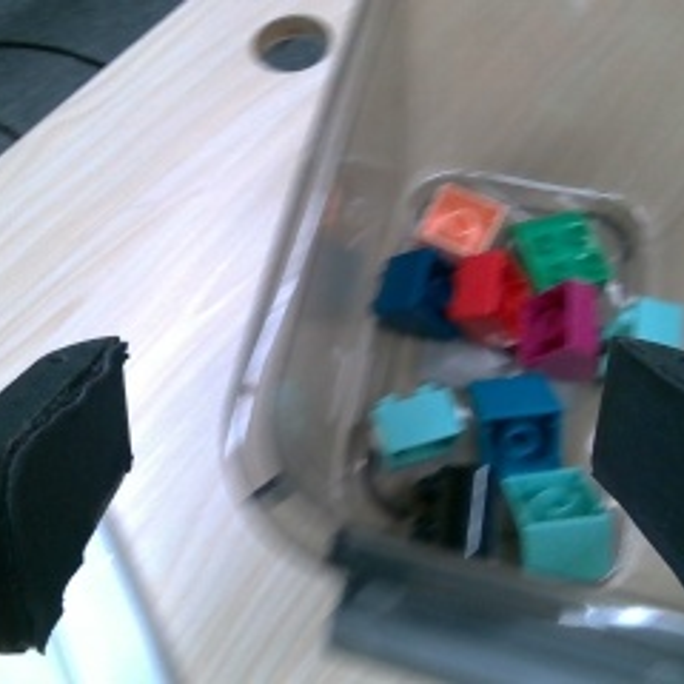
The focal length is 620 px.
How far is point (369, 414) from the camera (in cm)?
28.6
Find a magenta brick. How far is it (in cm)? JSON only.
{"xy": [560, 343], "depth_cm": 26.2}
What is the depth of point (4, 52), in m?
1.30
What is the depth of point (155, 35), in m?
0.40
